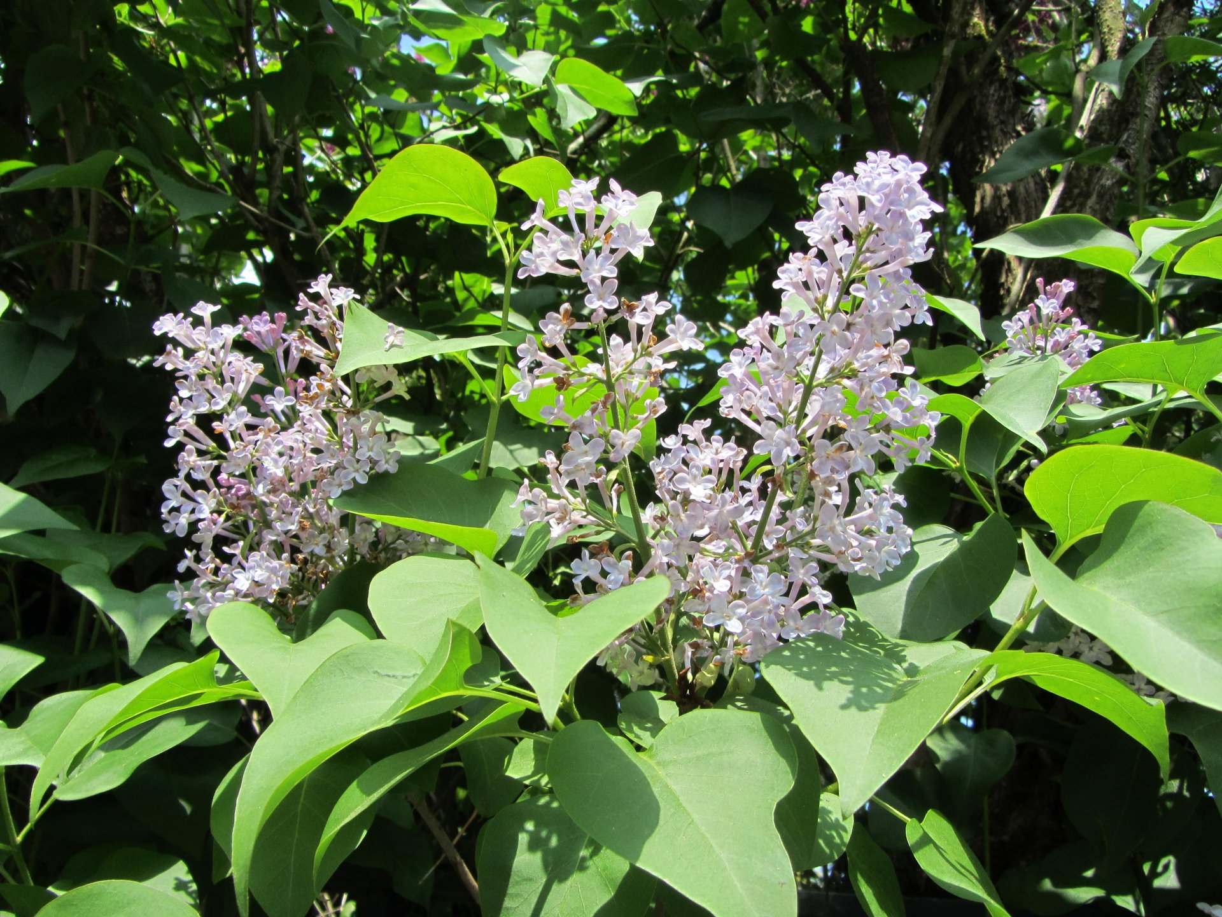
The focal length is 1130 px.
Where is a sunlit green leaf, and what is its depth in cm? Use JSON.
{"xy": [428, 188], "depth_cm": 42.4}
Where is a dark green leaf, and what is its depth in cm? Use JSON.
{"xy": [867, 700], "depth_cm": 31.6}
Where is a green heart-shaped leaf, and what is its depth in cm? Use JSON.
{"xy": [552, 632], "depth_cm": 29.5}
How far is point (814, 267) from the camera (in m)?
0.357
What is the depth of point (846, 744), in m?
0.297
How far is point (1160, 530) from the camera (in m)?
0.312
